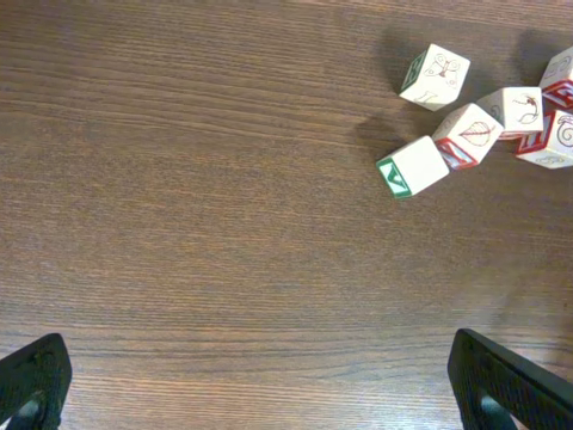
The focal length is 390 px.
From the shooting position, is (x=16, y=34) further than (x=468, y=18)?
No

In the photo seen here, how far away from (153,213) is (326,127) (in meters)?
0.139

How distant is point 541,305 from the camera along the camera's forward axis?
0.306m

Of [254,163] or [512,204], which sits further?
[512,204]

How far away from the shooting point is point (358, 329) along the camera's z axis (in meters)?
0.285

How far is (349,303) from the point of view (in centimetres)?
28.4

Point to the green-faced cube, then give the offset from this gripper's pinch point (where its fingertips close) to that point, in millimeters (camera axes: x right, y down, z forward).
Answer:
[413, 166], offset (91, -66, 168)

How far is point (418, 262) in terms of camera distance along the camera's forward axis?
0.293 m

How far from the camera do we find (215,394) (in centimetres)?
26.8

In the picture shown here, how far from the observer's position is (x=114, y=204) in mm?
263

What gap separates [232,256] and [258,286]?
0.028 meters

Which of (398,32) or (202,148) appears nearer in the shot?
(202,148)

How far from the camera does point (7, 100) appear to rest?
25.5cm

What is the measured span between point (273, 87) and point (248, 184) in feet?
0.240

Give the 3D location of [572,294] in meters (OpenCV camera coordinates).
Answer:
(0.220, 0.061, 0.310)

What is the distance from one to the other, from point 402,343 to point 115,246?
21.8 cm

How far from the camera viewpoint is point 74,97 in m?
0.262

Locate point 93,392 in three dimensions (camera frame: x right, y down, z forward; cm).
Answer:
(-13.2, 12.2, 25.6)
